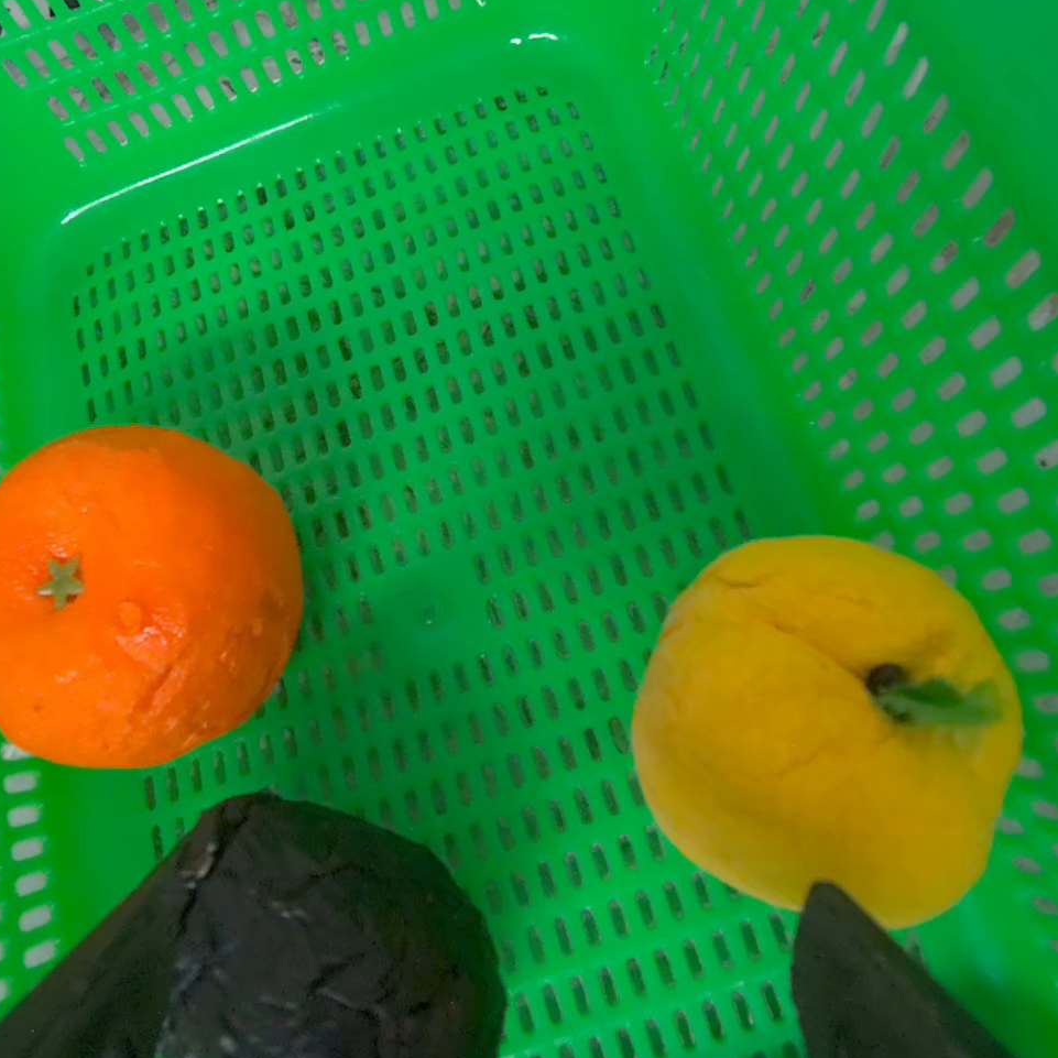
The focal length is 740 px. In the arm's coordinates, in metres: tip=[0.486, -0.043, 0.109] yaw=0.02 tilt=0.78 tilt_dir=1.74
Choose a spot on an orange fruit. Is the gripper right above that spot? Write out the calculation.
Orange fruit: pixel (130, 570)
Where the gripper would land: (539, 850)
Gap right in the picture ≈ -0.079 m
Gap up in the picture ≈ 0.053 m
Picture right, in the arm's axes = (cos(yaw), sin(yaw)) = (cos(0.02), sin(0.02)) = (1.000, 0.020)
Picture up, in the arm's axes = (-sin(yaw), cos(yaw)) = (-0.020, 1.000)
Move = gap right × picture right + gap up × picture up = -0.079 × (1.000, 0.020) + 0.053 × (-0.020, 1.000) = (-0.080, 0.051) m
New position = tip + move = (0.486, -0.043) + (-0.080, 0.051) = (0.406, 0.008) m
Length of the move = √((-0.080)² + 0.051²) = 0.095 m
Lined up (within 0.02 m)? 0.095 ≥ 0.02, so no
